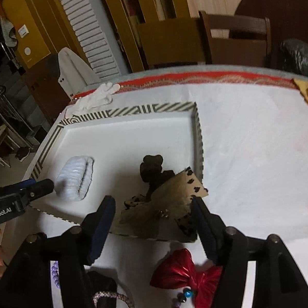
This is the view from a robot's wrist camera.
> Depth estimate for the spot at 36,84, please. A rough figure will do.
About 79 centimetres.
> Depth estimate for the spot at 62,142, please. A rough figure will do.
About 35 centimetres.
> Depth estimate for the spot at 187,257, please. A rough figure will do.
About 14 centimetres.
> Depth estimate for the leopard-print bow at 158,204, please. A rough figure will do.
About 16 centimetres.
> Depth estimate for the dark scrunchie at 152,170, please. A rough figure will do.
About 21 centimetres.
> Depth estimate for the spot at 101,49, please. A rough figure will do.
About 82 centimetres.
